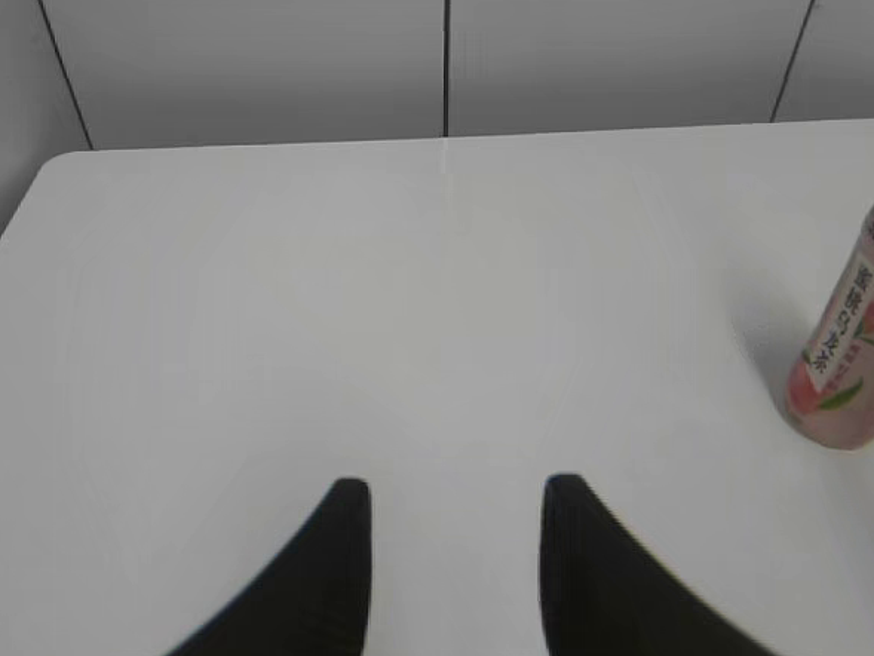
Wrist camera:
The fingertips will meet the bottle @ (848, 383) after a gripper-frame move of 23.5cm to the right, 11.7cm down and 29.3cm forward.
